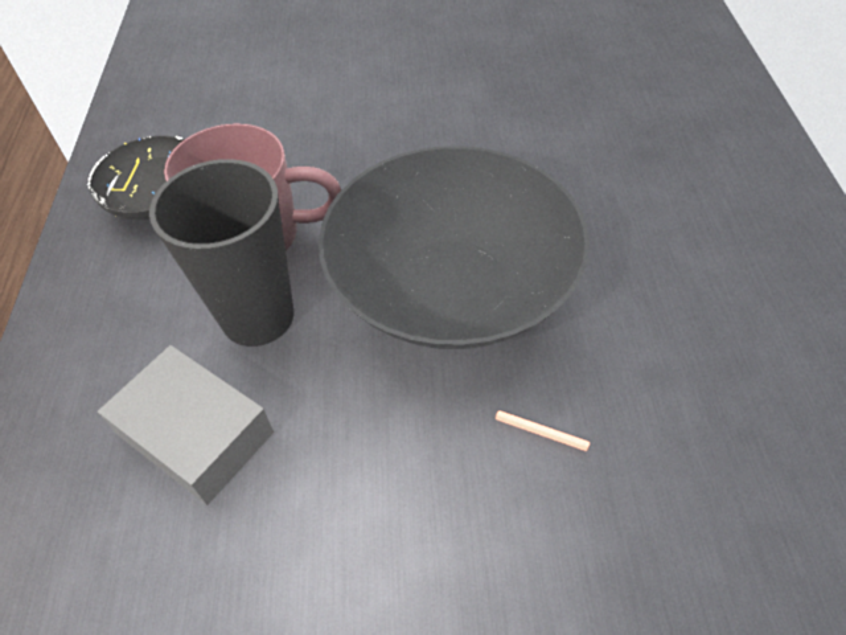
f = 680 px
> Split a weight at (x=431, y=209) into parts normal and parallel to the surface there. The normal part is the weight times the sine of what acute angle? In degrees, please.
approximately 48 deg
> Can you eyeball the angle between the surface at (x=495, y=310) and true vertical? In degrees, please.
approximately 83 deg
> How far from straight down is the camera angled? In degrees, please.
approximately 37 deg
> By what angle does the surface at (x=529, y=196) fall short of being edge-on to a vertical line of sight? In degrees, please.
approximately 32 deg
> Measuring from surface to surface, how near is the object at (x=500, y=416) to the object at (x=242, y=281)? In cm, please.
approximately 15.1 cm
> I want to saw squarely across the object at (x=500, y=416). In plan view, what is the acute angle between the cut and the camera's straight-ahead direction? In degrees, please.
approximately 23 deg
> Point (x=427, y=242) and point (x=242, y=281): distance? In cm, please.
approximately 15.5 cm
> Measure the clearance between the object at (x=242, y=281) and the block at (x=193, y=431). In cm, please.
approximately 3.1 cm
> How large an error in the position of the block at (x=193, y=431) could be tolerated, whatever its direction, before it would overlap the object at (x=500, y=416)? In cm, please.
approximately 13.5 cm
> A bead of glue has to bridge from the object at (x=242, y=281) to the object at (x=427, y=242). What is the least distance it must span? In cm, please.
approximately 2.0 cm
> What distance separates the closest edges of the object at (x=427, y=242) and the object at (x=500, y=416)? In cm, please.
approximately 4.0 cm
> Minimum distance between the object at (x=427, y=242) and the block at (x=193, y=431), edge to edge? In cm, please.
approximately 7.6 cm
